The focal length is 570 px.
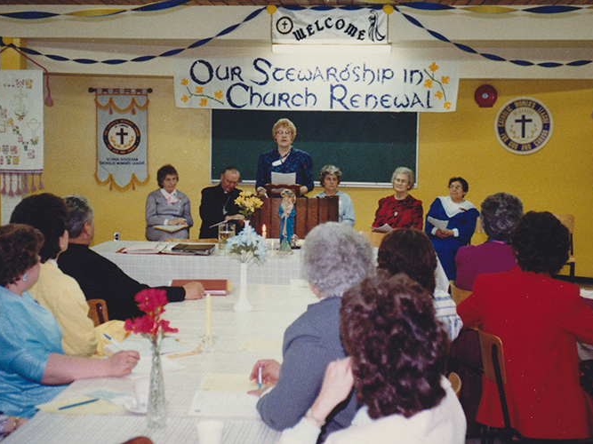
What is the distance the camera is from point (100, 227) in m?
7.48

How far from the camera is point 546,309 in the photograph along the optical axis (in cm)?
237

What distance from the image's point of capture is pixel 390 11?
18.7ft

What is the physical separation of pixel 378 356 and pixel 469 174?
254 inches

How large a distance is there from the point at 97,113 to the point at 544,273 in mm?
6259

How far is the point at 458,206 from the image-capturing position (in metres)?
6.25

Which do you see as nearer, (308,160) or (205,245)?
(205,245)

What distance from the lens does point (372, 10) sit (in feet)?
18.8

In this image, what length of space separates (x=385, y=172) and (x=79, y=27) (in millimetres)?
3999

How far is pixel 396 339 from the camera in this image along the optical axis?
1253 millimetres

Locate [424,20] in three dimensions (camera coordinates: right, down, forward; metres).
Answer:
(1.36, -2.15, 6.09)

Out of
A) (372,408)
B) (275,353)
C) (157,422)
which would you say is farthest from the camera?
(275,353)

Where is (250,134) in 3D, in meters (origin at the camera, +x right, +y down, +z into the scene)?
(-0.60, -1.13, 7.33)

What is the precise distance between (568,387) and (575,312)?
32 cm

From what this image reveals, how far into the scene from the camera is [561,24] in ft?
19.9

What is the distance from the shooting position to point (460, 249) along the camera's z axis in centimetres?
348

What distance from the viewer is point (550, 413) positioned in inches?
93.1

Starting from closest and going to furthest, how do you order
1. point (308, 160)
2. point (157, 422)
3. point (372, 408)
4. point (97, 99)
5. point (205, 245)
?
point (372, 408) < point (157, 422) < point (205, 245) < point (308, 160) < point (97, 99)

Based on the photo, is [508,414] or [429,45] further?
[429,45]

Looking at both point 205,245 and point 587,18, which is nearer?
point 205,245

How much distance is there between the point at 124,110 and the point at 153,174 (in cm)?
90

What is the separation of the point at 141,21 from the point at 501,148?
462 cm

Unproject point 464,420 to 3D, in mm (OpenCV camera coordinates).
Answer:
(423, 501, 1441)
